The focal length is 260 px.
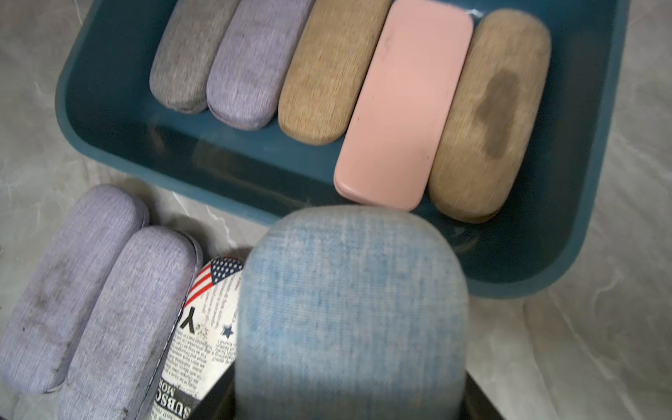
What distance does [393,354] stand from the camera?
0.212 feet

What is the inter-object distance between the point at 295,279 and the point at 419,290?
3.2 centimetres

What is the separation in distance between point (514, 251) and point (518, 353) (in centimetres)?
8.1

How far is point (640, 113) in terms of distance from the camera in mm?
224

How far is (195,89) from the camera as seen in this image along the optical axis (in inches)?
8.64

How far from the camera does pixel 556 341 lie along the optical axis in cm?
20.1

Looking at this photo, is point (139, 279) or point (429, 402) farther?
point (139, 279)

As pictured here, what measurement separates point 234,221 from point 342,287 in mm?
192

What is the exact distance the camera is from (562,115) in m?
0.18

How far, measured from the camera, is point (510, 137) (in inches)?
7.58

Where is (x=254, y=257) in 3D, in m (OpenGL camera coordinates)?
(-0.022, -0.012, -0.071)

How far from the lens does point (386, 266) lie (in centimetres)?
6.6

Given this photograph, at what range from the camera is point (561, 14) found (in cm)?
20.6

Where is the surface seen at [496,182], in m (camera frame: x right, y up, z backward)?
(0.116, 0.019, -0.189)

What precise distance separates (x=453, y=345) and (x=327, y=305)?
0.110 feet

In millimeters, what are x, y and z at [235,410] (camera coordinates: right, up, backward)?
(-27, -51, -70)

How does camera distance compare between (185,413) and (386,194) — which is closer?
(185,413)

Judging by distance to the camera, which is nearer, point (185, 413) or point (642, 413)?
point (185, 413)

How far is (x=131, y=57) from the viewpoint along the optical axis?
21.8 centimetres

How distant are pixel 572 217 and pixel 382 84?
0.15m
